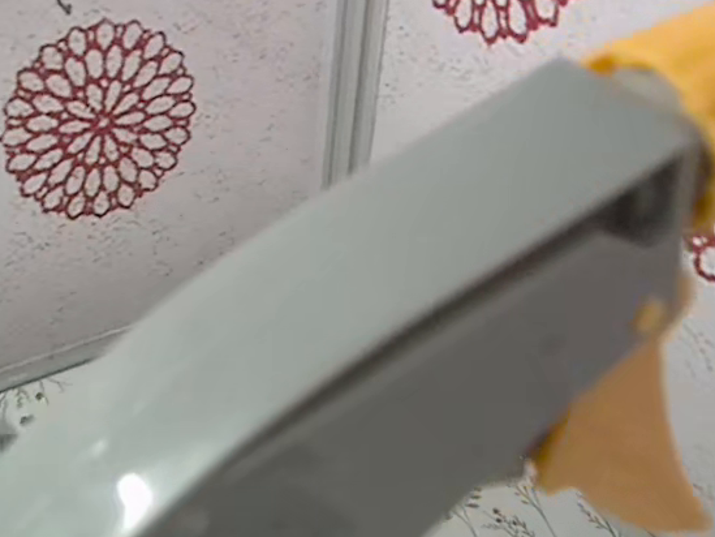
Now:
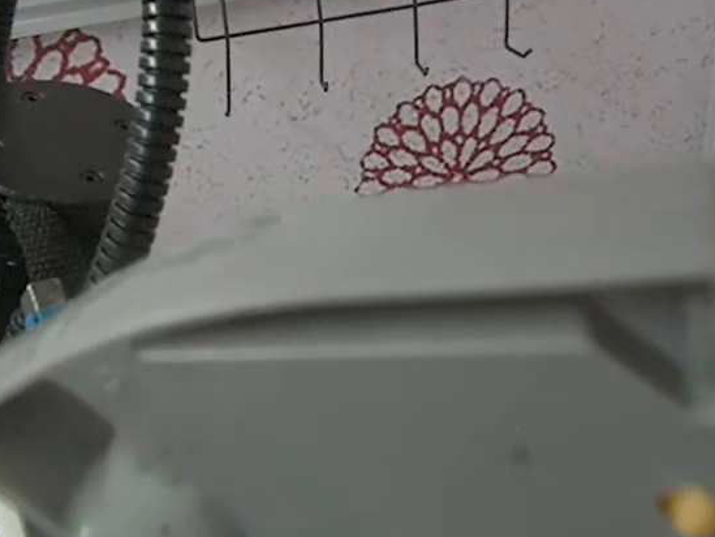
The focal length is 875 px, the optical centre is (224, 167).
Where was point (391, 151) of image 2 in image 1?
[35, 97]
